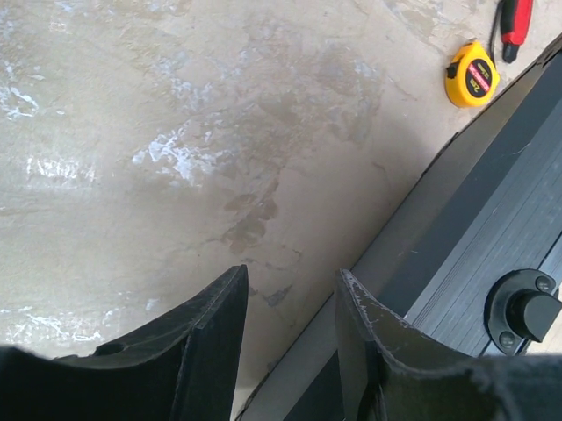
I need to know if the tape measure at (471, 76) is closer than 16 centimetres to the camera. (Y/N)
N
Checking: how far is the point at (134, 278) from my camera right now? A rough figure will do. Don't use digits.
thirty-one centimetres
Estimate the camera's range to the point at (230, 325). A rough figure will do. Don't use digits.
eleven centimetres
Measure how far the tape measure at (471, 76) and the point at (409, 276) are from each other. A rough figure will do. Don't use digits.
thirty-two centimetres
Camera-to-point at (409, 276) range? A rough figure will do. Don't use digits.
fifteen centimetres
The point at (503, 171) and the point at (284, 243): which one is nearer to the camera?
the point at (503, 171)
From where this photo was taken, how far away is the point at (407, 22)? A rough figure will do. Don't use digits.
thirty-seven centimetres
Quick one: depth of the point at (169, 160)? A rough figure will do. Don't use digits.
thirty-one centimetres
